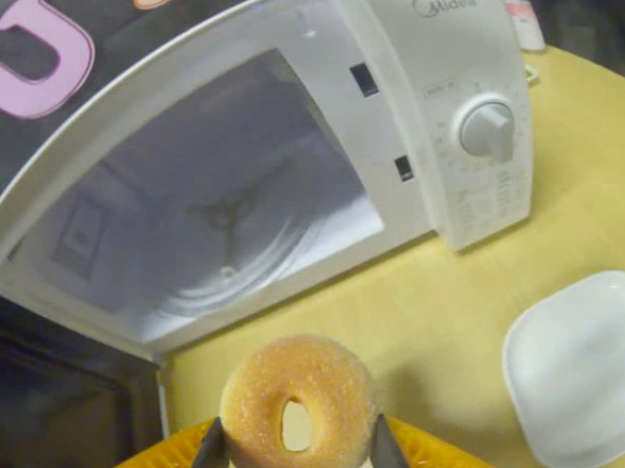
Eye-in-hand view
Pick the nearer of the point at (510,433) and the point at (441,464).
Answer: point at (441,464)
Pick the nearer of the point at (267,280) and the point at (487,272).
Answer: point at (487,272)
Pick the nearer of the point at (277,375) and the point at (91,290).
Answer: point at (277,375)
How far into the scene is the point at (137,339), counting from the camera (centimeters)? Just the number.
Answer: 30.6
